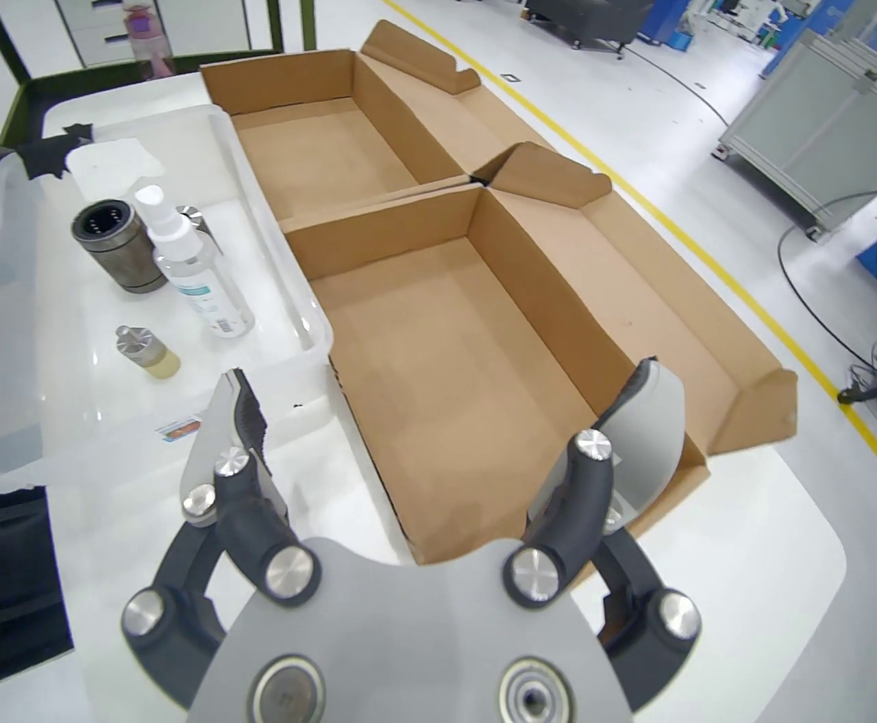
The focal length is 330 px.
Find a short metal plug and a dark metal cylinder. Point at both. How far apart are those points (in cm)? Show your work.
Short metal plug: pixel (147, 348), depth ≈ 24.5 cm
Dark metal cylinder: pixel (113, 244), depth ≈ 25.9 cm
Offset across the image ≈ 9.8 cm
Depth offset = 25.9 - 24.5 = 1.4 cm
Total distance = √(offset across the image² + depth offset²) = √(9.8² + 1.4²) = 9.9 cm
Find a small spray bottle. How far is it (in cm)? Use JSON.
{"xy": [194, 273], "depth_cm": 22.5}
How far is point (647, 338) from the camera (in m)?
0.309
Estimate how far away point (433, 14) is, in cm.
256.2
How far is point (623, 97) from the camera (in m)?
2.404
